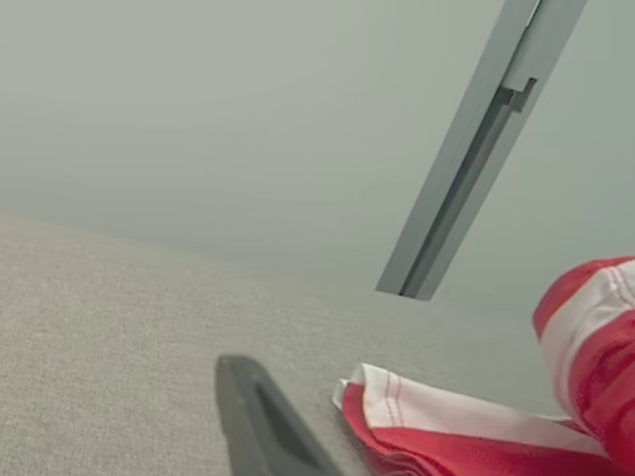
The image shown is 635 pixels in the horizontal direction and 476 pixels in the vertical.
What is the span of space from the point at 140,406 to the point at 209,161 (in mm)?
473

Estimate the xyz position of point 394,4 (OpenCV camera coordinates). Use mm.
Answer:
(66, -219, 717)

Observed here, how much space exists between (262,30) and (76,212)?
0.892 feet

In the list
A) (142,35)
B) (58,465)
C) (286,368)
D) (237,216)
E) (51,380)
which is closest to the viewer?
(58,465)

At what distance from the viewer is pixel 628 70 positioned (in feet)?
2.609

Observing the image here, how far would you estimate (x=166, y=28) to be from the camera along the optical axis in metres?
0.682

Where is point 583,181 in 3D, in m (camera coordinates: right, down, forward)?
(0.263, -0.057, 0.840)

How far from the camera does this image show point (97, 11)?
2.176 feet

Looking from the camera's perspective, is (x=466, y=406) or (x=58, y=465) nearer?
(x=58, y=465)

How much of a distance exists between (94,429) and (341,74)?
0.526 meters

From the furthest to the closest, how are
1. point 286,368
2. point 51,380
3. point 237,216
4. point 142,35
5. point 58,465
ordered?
1. point 237,216
2. point 142,35
3. point 286,368
4. point 51,380
5. point 58,465

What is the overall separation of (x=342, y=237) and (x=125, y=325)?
466mm

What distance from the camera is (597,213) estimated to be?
859 millimetres

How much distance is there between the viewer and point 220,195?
76.6 cm

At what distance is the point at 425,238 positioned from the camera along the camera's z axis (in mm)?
852

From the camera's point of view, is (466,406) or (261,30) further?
(261,30)

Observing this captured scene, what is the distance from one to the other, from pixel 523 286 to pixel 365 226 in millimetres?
199

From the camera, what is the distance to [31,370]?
30.1 cm

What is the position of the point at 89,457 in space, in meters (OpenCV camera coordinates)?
(-0.089, 0.089, 0.266)

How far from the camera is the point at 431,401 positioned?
33.6 cm

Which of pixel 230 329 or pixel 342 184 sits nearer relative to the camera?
pixel 230 329

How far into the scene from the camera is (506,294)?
0.889 meters

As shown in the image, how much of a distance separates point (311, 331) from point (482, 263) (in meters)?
0.477
